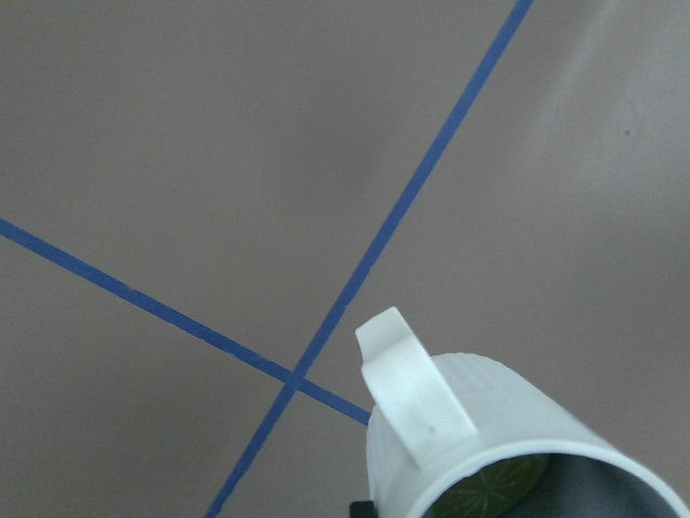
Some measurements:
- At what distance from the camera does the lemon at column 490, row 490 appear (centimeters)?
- 14.8 cm
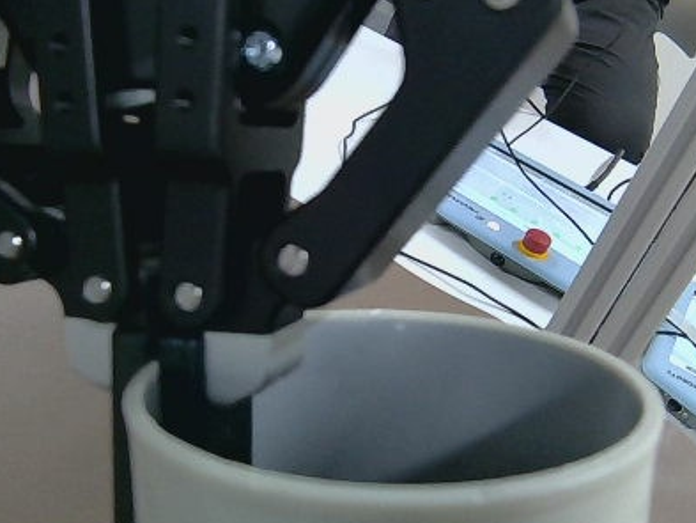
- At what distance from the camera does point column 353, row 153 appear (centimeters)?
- 12.4 cm
